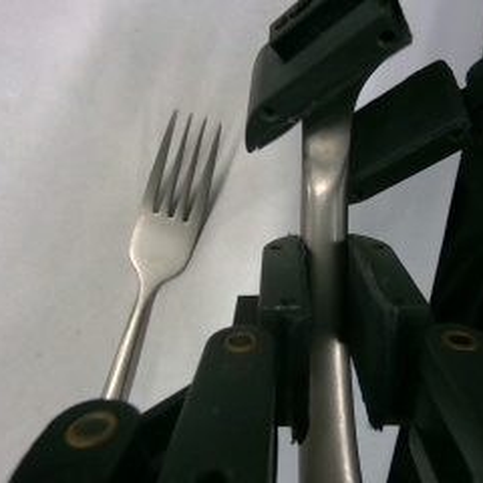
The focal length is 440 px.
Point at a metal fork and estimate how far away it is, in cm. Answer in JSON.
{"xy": [170, 222], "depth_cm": 17.1}
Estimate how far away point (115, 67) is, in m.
0.174
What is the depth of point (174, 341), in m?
0.166
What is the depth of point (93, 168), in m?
0.167
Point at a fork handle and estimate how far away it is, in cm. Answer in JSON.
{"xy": [123, 371], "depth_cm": 16.0}
